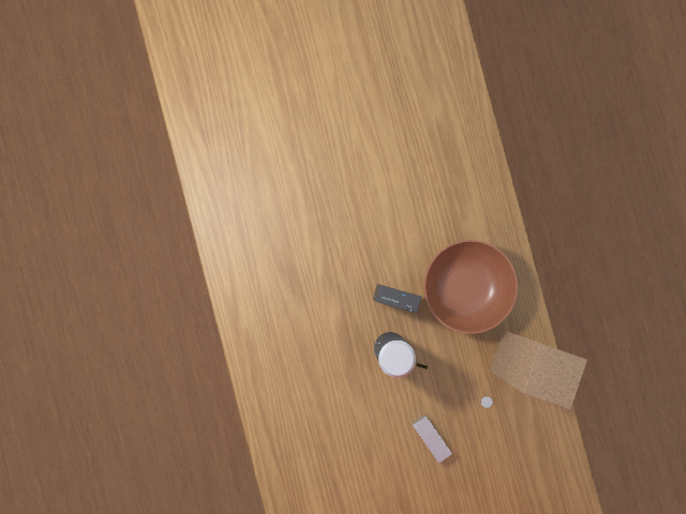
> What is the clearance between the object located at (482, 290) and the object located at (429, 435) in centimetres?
14.7
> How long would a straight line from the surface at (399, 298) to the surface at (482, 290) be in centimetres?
16.9
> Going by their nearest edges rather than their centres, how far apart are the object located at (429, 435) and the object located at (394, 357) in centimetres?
9.4
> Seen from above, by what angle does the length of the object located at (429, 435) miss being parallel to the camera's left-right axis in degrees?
55
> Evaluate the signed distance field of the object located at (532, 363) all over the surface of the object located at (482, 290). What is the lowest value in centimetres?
2.3
